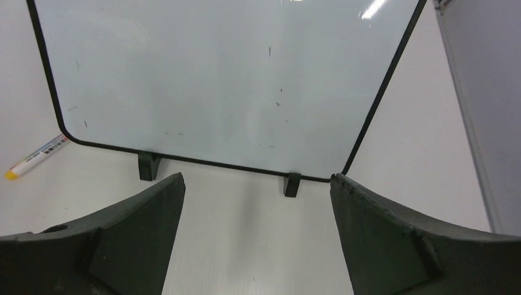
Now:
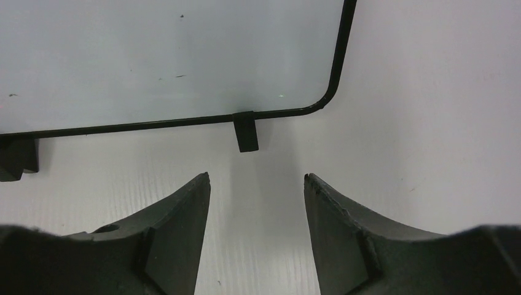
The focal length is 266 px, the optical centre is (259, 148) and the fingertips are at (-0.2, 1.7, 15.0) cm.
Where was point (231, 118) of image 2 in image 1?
[287, 175]
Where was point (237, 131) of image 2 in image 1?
[288, 183]
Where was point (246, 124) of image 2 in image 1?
[294, 180]
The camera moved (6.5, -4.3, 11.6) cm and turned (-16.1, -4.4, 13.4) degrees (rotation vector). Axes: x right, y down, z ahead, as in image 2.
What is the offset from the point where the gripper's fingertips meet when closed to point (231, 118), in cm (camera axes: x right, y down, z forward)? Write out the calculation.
Match in image 1: (287, 175)
Lens distortion: small
Without the rotation = (287, 175) rotated by (16.1, 4.4, -13.4) degrees = (305, 90)
Disparity in x = 305 - 231 = 74 px
Pixels from centre = 305 - 259 = 46 px
Depth = (focal length · move right - pixels from centre · move ahead) / disparity = (266 · 6.5 - 46 · 11.6) / 74 = (1729 - 533.6) / 74 = 1195.4 / 74 = 16.2 cm
Right of the camera = (x - centre x) · depth / focal length = (231 - 259) · 16.2 / 266 = -1.7 cm
Down from the camera = (y - centre y) · depth / focal length = (118 - 148) · 16.2 / 266 = -1.8 cm
From the fingertips = (right, down, depth) - fingertips = (-1.7, -1.8, 16.2) - (-0.2, 1.7, 15.0) = (-1.5, -3.5, 1.2) cm
Between the fingers? no
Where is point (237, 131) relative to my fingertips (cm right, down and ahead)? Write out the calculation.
Match in image 1: (288, 183)
Lens distortion: small
Without the rotation = (288, 183) rotated by (16.1, 4.4, -13.4) degrees = (308, 98)
Disparity in x = 308 - 237 = 71 px
Pixels from centre = 308 - 259 = 49 px
Depth = (focal length · move right - pixels from centre · move ahead) / disparity = (266 · 6.5 - 49 · 11.6) / 71 = (1729 - 568.4) / 71 = 1160.6 / 71 = 16.3 cm
Right of the camera = (x - centre x) · depth / focal length = (237 - 259) · 16.3 / 266 = -1.3 cm
Down from the camera = (y - centre y) · depth / focal length = (131 - 148) · 16.3 / 266 = -1.0 cm
From the fingertips = (right, down, depth) - fingertips = (-1.3, -1.0, 16.3) - (-0.2, 1.7, 15.0) = (-1.1, -2.7, 1.3) cm
Between the fingers? no
